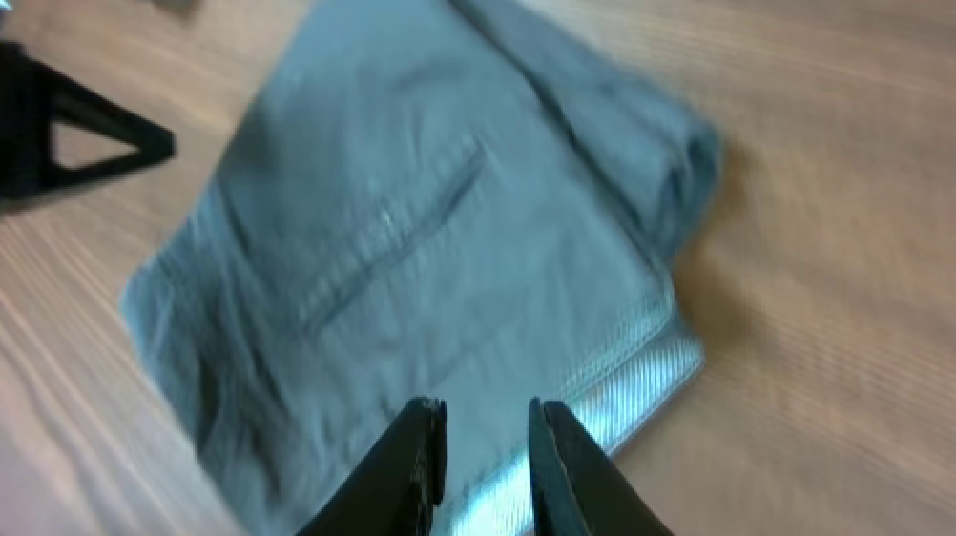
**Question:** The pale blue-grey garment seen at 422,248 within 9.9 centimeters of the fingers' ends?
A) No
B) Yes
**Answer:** A

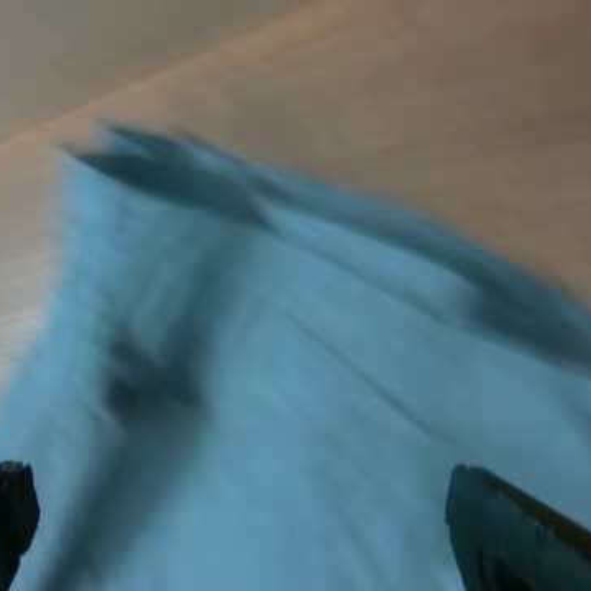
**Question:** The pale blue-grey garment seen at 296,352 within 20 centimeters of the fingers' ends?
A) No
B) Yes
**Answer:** B

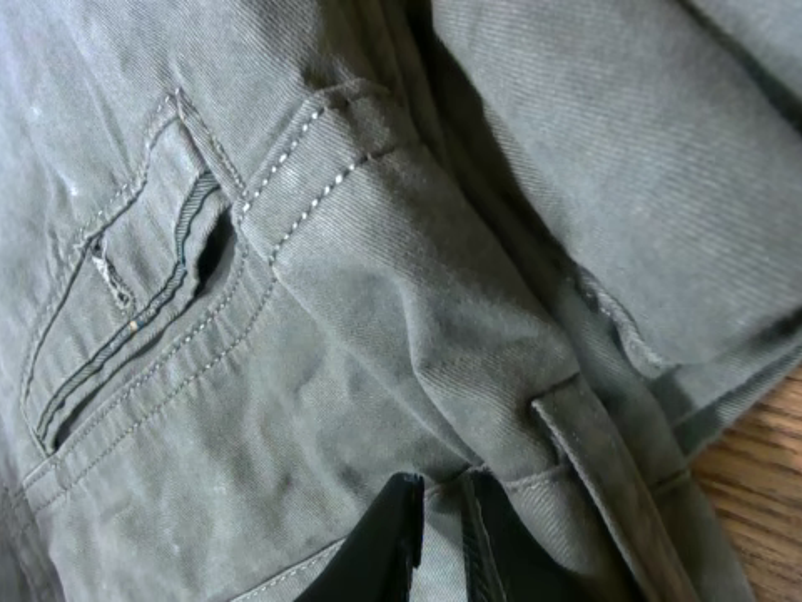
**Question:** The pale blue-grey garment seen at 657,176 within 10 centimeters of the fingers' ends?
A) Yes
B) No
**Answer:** A

